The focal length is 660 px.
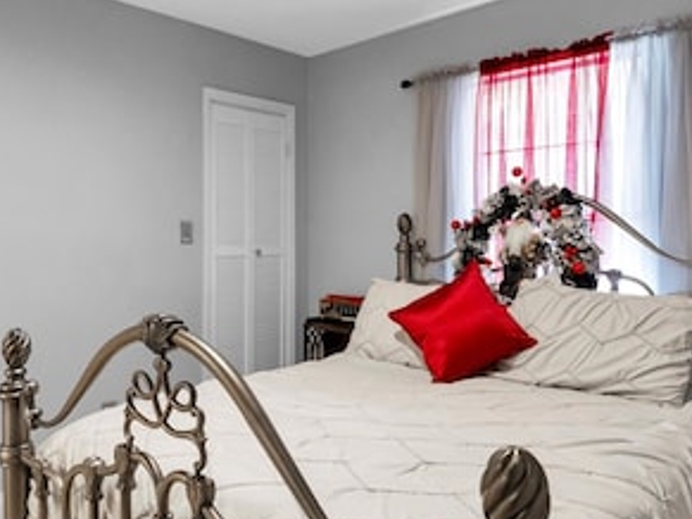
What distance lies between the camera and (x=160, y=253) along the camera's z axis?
11.7 feet

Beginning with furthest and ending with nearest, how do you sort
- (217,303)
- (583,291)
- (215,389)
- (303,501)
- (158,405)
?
(217,303)
(583,291)
(215,389)
(158,405)
(303,501)

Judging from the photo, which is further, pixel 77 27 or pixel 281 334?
pixel 281 334

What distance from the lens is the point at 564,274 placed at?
3085 millimetres

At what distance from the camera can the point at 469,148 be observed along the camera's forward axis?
3590mm

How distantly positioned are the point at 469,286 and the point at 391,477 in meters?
1.52

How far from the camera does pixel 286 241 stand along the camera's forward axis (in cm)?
432

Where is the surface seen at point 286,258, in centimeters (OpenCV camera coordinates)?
(-40, -1, 431)

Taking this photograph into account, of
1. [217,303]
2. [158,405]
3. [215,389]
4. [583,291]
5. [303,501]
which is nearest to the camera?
[303,501]

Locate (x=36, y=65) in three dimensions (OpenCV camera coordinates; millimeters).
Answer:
(-1467, -916, 3016)

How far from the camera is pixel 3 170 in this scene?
2.89 m

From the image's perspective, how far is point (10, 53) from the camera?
2.92 m

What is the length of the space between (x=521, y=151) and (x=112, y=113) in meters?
2.09

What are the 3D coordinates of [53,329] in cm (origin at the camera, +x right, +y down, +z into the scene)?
(-141, 34, 307)

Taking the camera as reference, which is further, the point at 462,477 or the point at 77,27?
the point at 77,27

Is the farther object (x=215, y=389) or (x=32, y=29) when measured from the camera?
(x=32, y=29)

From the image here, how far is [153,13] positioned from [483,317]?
2.38 metres

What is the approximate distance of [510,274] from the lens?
127 inches

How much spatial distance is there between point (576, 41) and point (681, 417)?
1.88 metres

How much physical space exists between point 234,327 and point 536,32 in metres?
2.31

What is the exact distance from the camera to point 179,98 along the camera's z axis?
365 centimetres

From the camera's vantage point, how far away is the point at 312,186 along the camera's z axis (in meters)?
4.43

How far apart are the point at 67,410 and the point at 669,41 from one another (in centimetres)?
279
